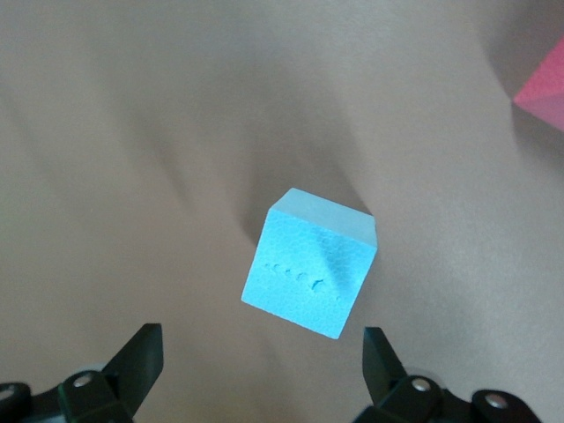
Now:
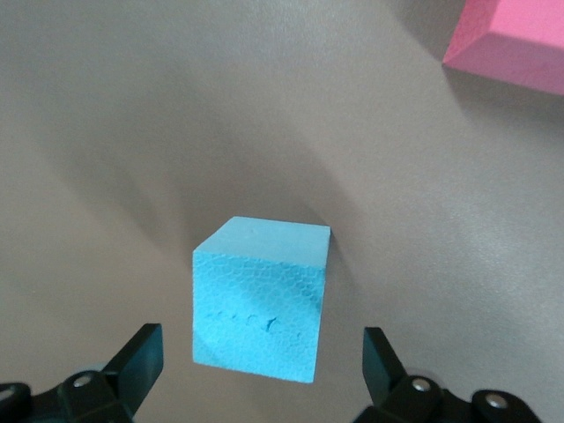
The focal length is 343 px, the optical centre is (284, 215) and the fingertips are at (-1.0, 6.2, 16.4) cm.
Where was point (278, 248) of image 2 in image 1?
[337, 224]
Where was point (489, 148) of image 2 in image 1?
[530, 183]
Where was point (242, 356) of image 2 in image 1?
[285, 304]
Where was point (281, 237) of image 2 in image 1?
[337, 215]
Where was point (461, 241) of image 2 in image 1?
[482, 256]
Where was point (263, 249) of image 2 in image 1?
[325, 221]
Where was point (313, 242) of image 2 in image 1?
[363, 226]
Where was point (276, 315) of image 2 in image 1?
[324, 277]
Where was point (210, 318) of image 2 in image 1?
[266, 267]
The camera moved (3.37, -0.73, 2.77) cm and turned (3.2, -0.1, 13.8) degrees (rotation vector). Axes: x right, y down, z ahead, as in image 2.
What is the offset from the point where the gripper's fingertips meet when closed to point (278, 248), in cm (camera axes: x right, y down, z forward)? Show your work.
Match in image 1: (337, 224)
Lens distortion: small
Corrected for the turn = (337, 224) rotated by (-3.2, 0.1, -13.8) degrees = (341, 230)
Parallax in x = 341 - 278 = 63 px
Pixels from centre = 341 - 284 = 57 px
Depth = (focal length · move right - pixels from centre · move ahead) / parallax = (343 · 3.37 - 57 · 2.77) / 63 = (1155.91 - 157.89) / 63 = 998.02 / 63 = 15.8 cm
Right of the camera = (x - centre x) · depth / focal length = (278 - 284) · 15.8 / 343 = -0.3 cm
Down from the camera = (y - centre y) · depth / focal length = (248 - 215) · 15.8 / 343 = 1.5 cm
From the fingertips = (right, down, depth) - fingertips = (-0.3, 1.5, 15.8) - (-1.0, 6.2, 16.4) = (0.7, -4.7, -0.6) cm
Between the fingers? no
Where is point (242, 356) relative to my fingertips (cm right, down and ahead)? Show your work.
Match in image 1: (285, 304)
Lens distortion: small
Corrected for the turn = (285, 304) rotated by (-3.2, 0.1, -13.8) degrees = (309, 322)
Parallax in x = 309 - 242 = 67 px
Pixels from centre = 309 - 284 = 25 px
Depth = (focal length · move right - pixels from centre · move ahead) / parallax = (343 · 3.37 - 25 · 2.77) / 67 = (1155.91 - 69.25) / 67 = 1086.66 / 67 = 16.2 cm
Right of the camera = (x - centre x) · depth / focal length = (242 - 284) · 16.2 / 343 = -2.0 cm
Down from the camera = (y - centre y) · depth / focal length = (356 - 215) · 16.2 / 343 = 6.7 cm
From the fingertips = (right, down, depth) - fingertips = (-2.0, 6.7, 16.2) - (-1.0, 6.2, 16.4) = (-1.0, 0.5, -0.2) cm
Between the fingers? yes
